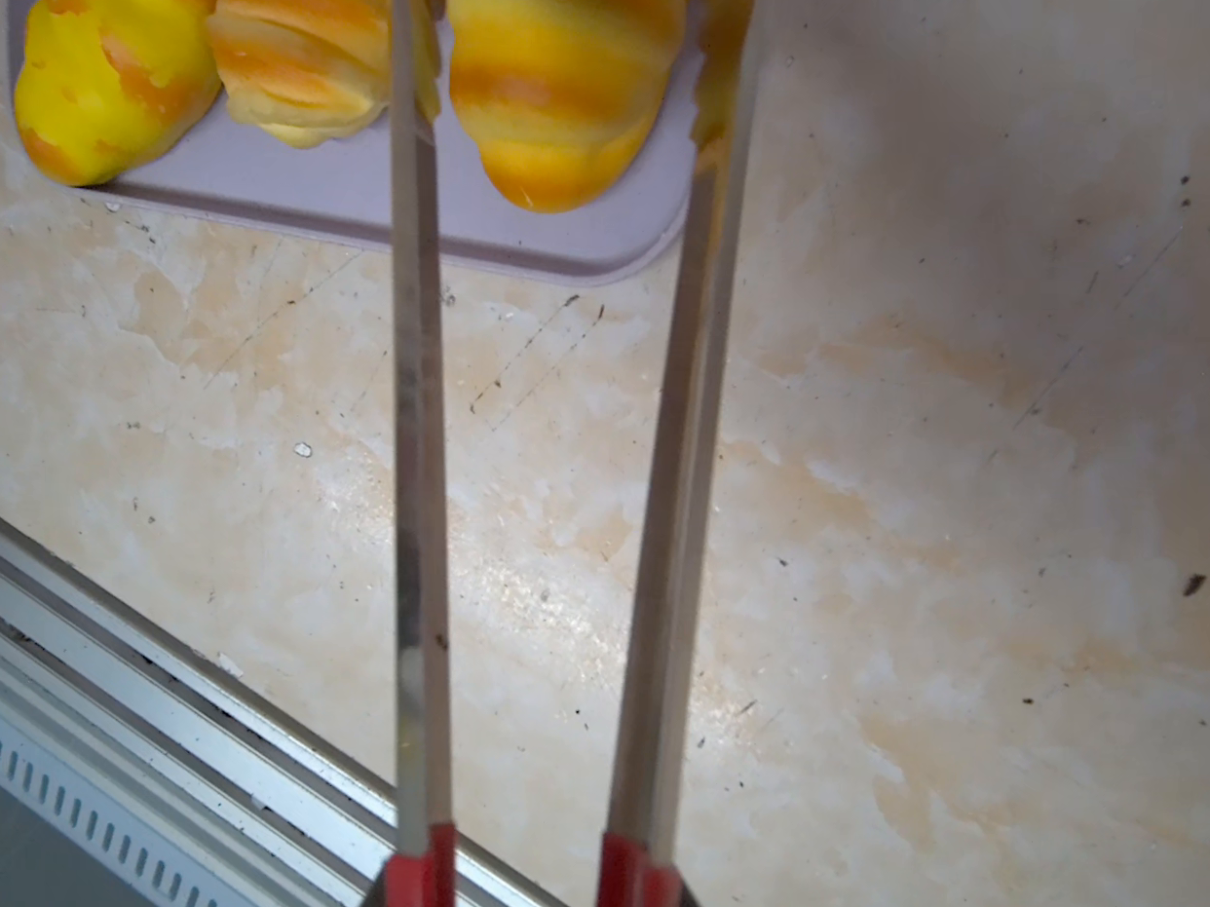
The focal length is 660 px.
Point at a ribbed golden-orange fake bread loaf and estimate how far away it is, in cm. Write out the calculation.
Pixel: (567, 36)
Endpoints: (450, 89), (664, 89)
Size in pixels = 664 − 450 = 214 px
Real size ≈ 5.9 cm
Distance from the camera = focal length × real size / size in pixels = 660 × 5.9 / 214 = 18.2 cm
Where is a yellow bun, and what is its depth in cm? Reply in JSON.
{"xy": [119, 81], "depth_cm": 21.4}
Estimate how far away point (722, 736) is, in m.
0.23
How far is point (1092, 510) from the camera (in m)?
0.19
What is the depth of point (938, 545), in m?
0.20
